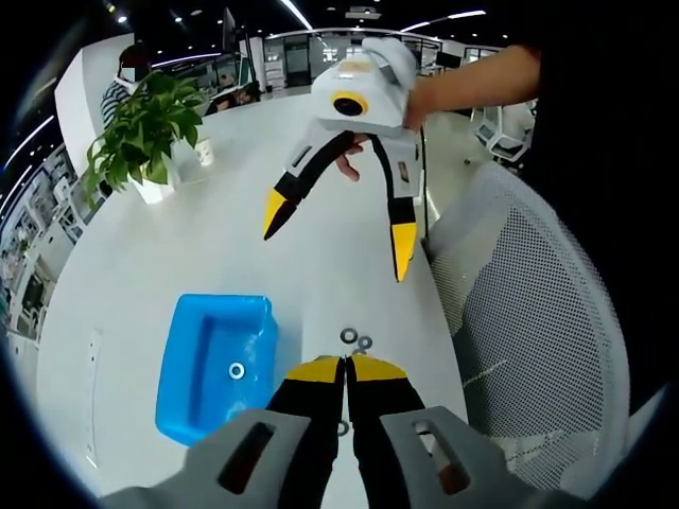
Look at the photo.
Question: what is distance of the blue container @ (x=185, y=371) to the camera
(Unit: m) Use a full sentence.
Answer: The z-distance from the camera to the blue container @ (x=185, y=371) is 0.182 meters.

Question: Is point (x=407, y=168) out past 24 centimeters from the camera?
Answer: no

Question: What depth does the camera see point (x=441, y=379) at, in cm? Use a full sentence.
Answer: Along the camera's viewing axis, point (x=441, y=379) is 19.8 centimeters out.

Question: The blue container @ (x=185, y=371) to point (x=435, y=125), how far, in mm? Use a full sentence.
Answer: The estimated distance from point (x=435, y=125) to the blue container @ (x=185, y=371) is 3855 millimeters.

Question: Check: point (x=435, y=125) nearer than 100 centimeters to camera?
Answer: no

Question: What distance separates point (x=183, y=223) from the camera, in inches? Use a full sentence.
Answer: The range from the camera to point (x=183, y=223) is 14.8 inches.

